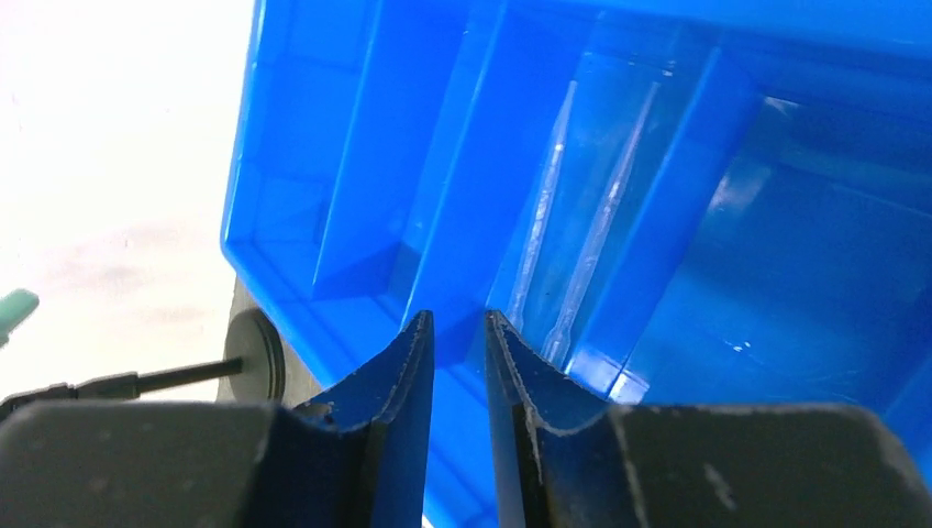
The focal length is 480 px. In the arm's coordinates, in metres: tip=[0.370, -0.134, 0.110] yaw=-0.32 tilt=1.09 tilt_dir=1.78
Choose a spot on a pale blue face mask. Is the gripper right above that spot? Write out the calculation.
Pale blue face mask: pixel (28, 303)
Spot straight below the gripper: (605, 299)
Offset right in the image ≈ -0.417 m
Offset up in the image ≈ -0.016 m
Image right, in the arm's axes = (cos(yaw), sin(yaw)) = (cos(-0.32), sin(-0.32)) = (0.949, -0.315)
Image up, in the arm's axes = (-sin(yaw), cos(yaw)) = (0.315, 0.949)
Move = offset right * image right + offset up * image up = -0.417 * (0.949, -0.315) + (-0.016) * (0.315, 0.949) = (-0.401, 0.116) m
Goal = tip + move = (0.370, -0.134) + (-0.401, 0.116) = (-0.031, -0.018) m
Distance to move = sqrt((-0.401)^2 + 0.116^2) = 0.417 m
Lined up (within 0.02 m)? 0.417 >= 0.02, so no
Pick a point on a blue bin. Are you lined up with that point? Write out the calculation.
Blue bin: pixel (625, 169)
Spot straight below the gripper: (605, 299)
Offset right in the image ≈ 0.011 m
Offset up in the image ≈ 0.058 m
Image right, in the arm's axes = (cos(yaw), sin(yaw)) = (cos(-0.32), sin(-0.32)) = (0.949, -0.315)
Image up, in the arm's axes = (-sin(yaw), cos(yaw)) = (0.315, 0.949)
Move = offset right * image right + offset up * image up = 0.011 * (0.949, -0.315) + 0.058 * (0.315, 0.949) = (0.029, 0.052) m
Goal = tip + move = (0.370, -0.134) + (0.029, 0.052) = (0.399, -0.082) m
Distance to move = sqrt(0.029^2 + 0.052^2) = 0.060 m
Lined up (within 0.02 m)? 0.060 >= 0.02, so no
